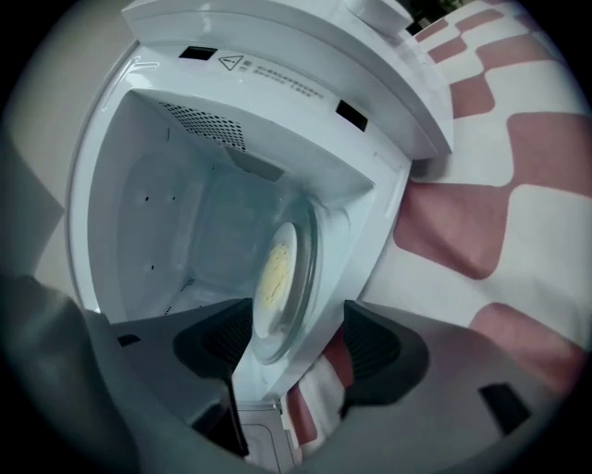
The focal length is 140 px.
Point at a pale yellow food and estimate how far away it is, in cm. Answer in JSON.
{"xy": [274, 279], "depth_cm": 16.2}
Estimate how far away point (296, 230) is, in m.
0.17
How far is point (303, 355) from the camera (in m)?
0.11
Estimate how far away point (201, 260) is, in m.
0.30
